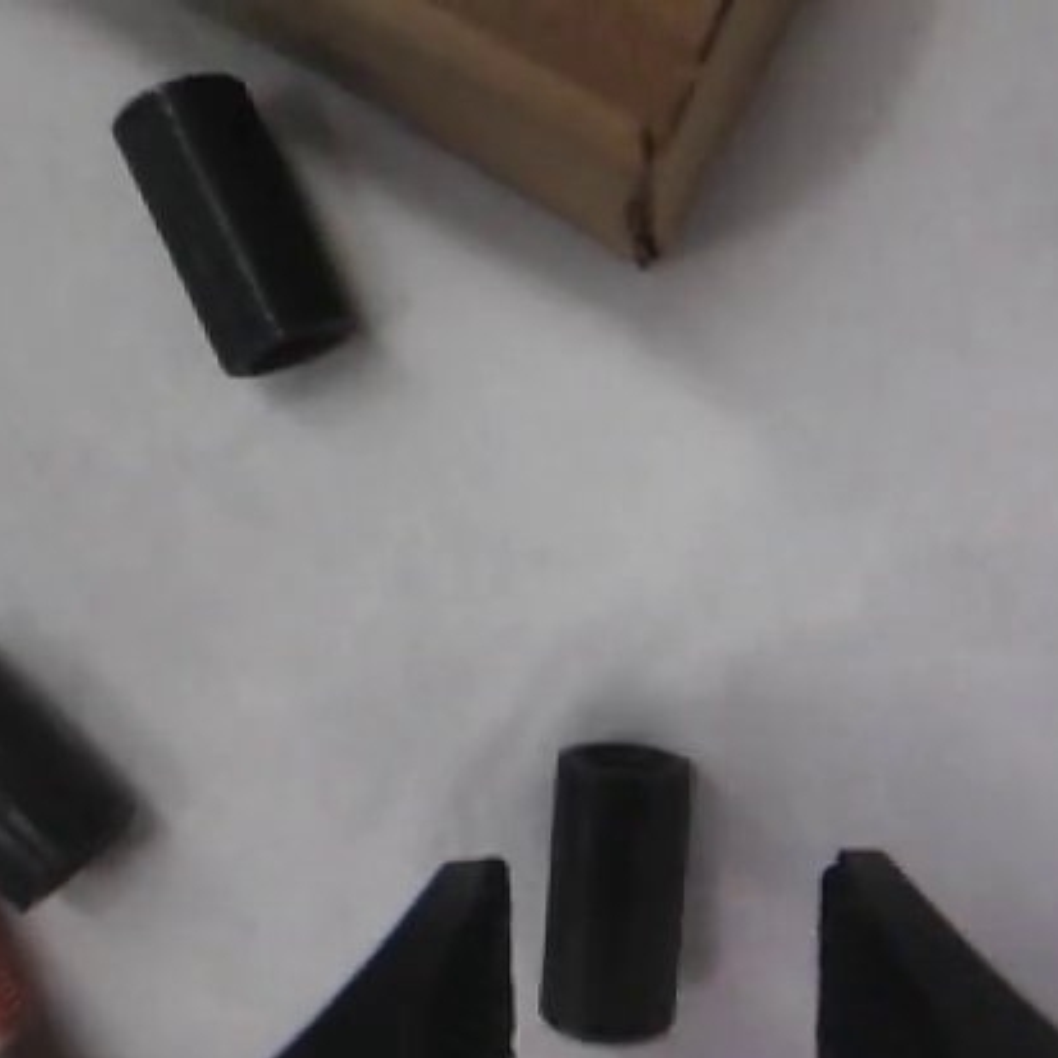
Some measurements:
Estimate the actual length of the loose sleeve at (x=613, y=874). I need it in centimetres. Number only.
4
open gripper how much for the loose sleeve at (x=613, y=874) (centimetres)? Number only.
2
